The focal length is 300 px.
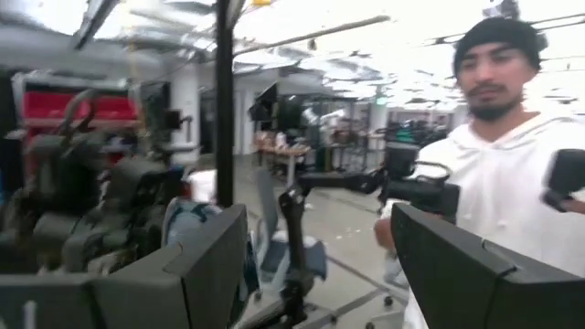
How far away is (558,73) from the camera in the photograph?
3.393 m

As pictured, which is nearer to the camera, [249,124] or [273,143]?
[273,143]

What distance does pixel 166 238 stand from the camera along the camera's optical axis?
282 mm

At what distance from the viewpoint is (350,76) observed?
16.722 feet

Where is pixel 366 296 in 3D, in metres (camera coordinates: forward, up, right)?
(2.575, -1.129, 0.622)

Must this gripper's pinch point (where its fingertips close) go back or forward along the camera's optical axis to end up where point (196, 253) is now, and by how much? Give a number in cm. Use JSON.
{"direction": "back", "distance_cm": 4.2}

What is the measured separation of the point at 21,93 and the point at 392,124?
5158mm

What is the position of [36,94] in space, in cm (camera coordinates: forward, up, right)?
(376.0, 93.8, -332.8)

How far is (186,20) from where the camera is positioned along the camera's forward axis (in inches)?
165.09

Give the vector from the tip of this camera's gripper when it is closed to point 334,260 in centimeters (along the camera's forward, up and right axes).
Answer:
(313.3, -100.6, 41.9)

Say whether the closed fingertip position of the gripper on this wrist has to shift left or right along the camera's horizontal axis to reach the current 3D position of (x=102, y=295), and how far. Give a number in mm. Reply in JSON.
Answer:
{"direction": "left", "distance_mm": 35}

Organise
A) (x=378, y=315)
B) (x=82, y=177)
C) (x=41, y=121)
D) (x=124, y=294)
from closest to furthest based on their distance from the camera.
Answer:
(x=124, y=294), (x=82, y=177), (x=378, y=315), (x=41, y=121)

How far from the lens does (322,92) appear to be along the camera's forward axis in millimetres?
5276

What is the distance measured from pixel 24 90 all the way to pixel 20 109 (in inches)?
11.34

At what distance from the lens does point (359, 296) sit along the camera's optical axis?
257.5 cm

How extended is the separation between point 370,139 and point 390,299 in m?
2.912

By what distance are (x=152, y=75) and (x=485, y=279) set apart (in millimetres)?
5334

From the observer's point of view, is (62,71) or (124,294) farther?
(62,71)

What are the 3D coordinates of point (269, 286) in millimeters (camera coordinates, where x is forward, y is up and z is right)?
(1966, -793, -172)

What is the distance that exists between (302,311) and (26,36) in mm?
5275

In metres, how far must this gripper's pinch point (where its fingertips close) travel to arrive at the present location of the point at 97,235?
0.226

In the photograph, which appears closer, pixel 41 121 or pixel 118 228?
pixel 118 228

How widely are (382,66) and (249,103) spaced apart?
2.395 metres

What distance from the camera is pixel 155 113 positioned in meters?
4.654

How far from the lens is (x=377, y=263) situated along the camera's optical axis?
319.3cm

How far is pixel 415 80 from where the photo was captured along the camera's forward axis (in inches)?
185.54

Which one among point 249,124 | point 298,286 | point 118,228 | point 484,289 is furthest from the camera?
point 249,124
